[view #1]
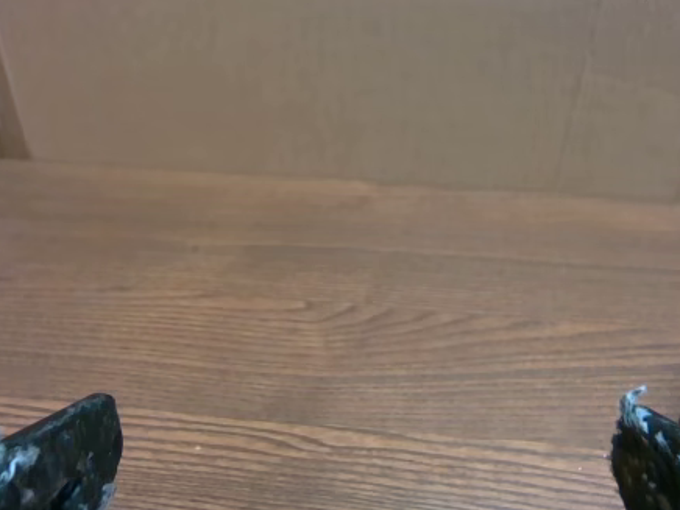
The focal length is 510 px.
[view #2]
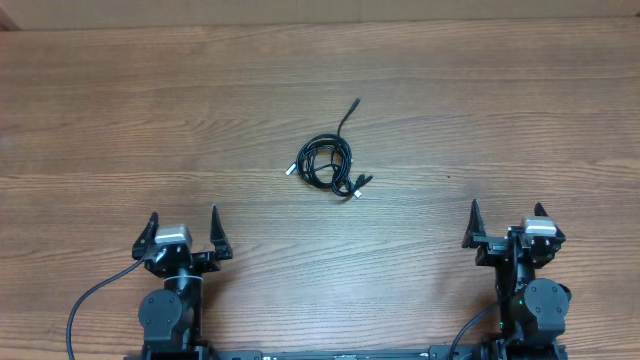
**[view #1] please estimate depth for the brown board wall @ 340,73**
Its depth is about 22.5 inches.

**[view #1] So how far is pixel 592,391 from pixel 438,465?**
Around 4.8 inches, point to point.

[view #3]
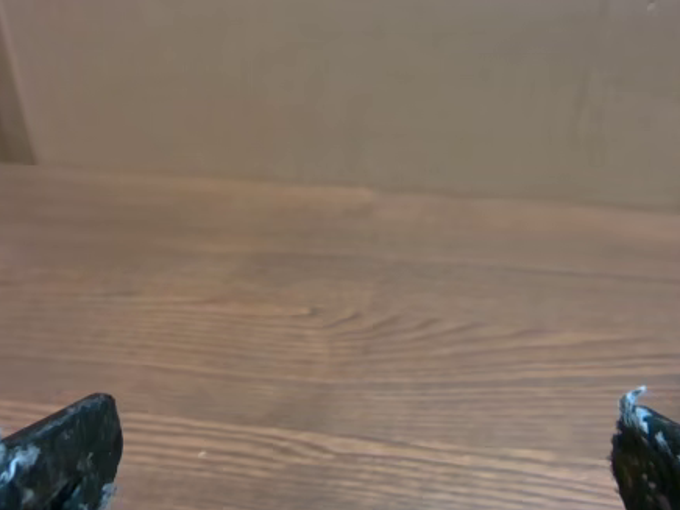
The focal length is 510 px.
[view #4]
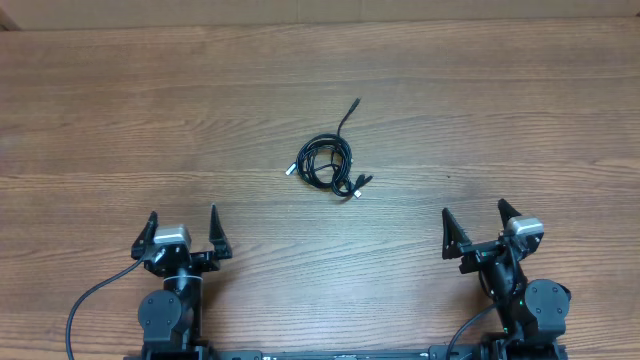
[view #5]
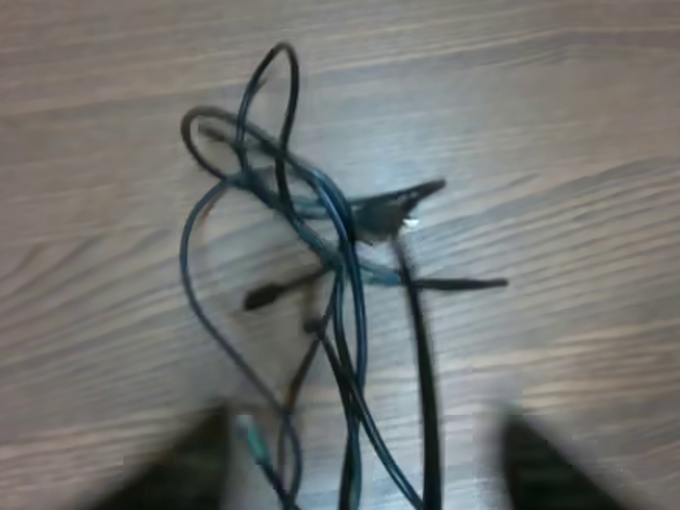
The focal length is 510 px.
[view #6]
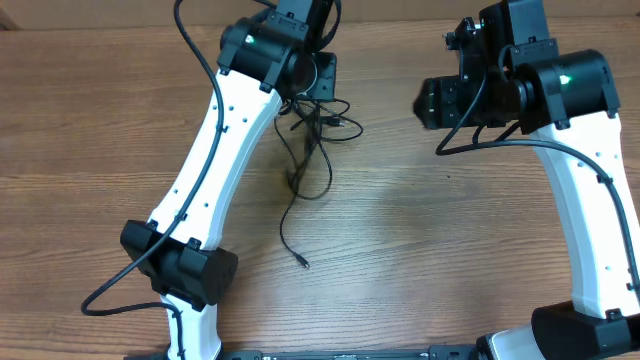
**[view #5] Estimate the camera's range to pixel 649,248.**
It's 14.1 inches away.

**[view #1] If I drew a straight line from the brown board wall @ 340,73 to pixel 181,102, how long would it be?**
Just about 7.8 inches.

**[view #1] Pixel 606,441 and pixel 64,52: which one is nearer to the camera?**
That's pixel 606,441.

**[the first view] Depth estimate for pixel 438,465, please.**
I'd estimate 11.0 inches.

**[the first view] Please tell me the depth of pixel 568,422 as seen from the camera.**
11.9 inches from the camera.

